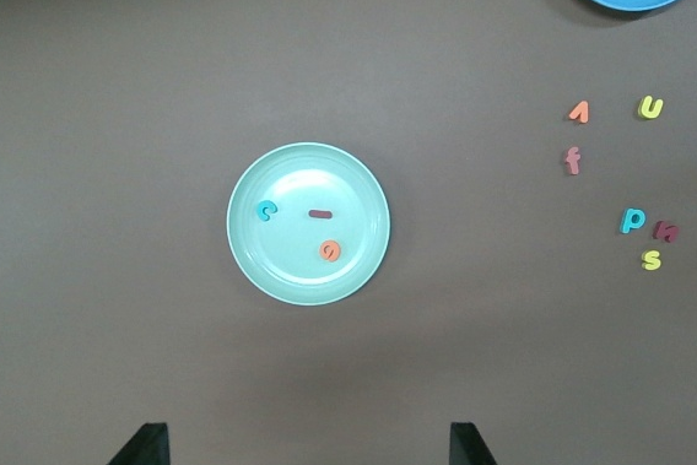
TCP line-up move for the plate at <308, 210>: left: 3.1 cm; up: 7.8 cm
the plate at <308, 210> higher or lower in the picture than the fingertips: higher
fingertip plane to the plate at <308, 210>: 43.3 cm
